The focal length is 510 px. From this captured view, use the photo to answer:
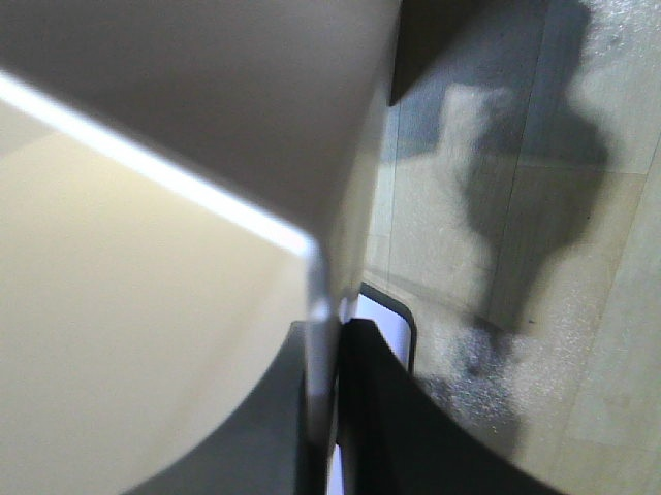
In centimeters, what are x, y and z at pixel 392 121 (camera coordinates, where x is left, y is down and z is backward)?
(-7.7, -14.3, -66.1)

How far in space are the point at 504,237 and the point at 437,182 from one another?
114 mm

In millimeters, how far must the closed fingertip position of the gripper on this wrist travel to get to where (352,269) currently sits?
35

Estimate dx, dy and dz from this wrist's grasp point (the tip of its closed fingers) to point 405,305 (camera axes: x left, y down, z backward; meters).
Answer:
(-0.108, 0.081, -0.648)

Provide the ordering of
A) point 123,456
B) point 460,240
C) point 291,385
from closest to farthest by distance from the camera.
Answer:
point 291,385 → point 123,456 → point 460,240

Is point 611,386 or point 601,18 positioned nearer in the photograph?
point 601,18

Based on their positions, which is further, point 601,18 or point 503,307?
point 503,307

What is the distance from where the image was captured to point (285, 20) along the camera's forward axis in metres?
0.20

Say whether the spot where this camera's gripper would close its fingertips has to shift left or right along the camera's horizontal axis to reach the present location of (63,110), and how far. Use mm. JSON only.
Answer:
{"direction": "left", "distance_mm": 47}

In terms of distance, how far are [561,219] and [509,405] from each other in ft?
1.04

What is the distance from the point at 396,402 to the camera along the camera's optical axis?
3.36 inches

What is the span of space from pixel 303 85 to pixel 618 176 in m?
0.57

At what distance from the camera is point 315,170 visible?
0.10 m

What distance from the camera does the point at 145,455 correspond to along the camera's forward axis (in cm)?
22.3

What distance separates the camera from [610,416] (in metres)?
0.75

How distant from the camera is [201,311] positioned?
10.97 inches

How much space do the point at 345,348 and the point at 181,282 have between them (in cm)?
20.5

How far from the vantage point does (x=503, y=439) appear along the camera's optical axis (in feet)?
2.72

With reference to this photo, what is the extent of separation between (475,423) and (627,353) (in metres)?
0.26

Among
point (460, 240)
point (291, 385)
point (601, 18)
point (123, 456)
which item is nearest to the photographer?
point (291, 385)

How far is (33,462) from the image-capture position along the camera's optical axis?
21.2 cm

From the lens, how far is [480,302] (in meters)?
0.73

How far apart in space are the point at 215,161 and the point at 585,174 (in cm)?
61.3

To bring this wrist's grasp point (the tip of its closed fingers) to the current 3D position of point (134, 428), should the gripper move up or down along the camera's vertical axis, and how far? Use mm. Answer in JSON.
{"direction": "down", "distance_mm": 58}

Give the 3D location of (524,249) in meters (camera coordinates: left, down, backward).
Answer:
(-0.249, 0.023, -0.674)

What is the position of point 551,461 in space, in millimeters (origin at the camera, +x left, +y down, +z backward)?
(-292, 310, -698)
